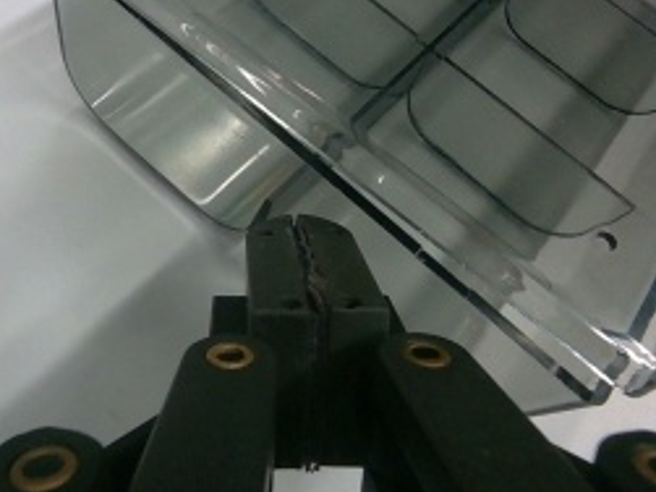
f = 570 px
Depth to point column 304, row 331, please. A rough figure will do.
8 centimetres
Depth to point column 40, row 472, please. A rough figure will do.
5 centimetres
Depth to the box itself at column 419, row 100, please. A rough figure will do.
17 centimetres
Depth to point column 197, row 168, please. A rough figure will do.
14 centimetres
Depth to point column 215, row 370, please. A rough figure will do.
7 centimetres
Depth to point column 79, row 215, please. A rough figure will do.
13 centimetres
